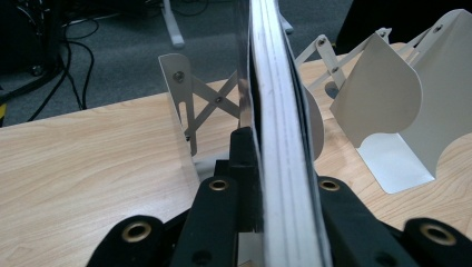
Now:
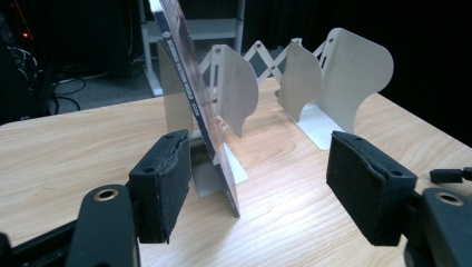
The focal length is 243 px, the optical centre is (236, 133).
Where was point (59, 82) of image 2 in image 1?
[70, 23]
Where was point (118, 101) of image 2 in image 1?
[134, 50]
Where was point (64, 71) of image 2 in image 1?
[74, 9]
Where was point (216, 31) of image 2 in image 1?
out of view
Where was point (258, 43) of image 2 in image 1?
[322, 39]
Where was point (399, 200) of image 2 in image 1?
on the gripper
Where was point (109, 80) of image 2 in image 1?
[123, 22]
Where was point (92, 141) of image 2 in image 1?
[84, 168]
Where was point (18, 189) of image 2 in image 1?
out of view
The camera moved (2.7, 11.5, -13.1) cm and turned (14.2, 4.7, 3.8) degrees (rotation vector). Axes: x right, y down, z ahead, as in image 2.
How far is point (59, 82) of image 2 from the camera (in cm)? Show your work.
Match in image 1: (70, 23)
Lens distortion: small
With the camera's turn undone = (70, 23) rotated by (-14.2, -4.7, -3.8) degrees = (48, 96)
Disparity in y = 96 - 82 = 14 px
Pixels from centre = 96 - 133 = -37 px
Depth = (focal length * move down - pixels from centre * move ahead) / disparity = (243 * 11.5 - (-37) * (-13.1)) / 14 = (2794.5 - 484.7) / 14 = 2309.8 / 14 = 165.0 cm
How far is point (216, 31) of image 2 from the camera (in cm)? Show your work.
Match in image 1: out of view, so can't triangulate
Depth by eye ≈ 188.4 cm
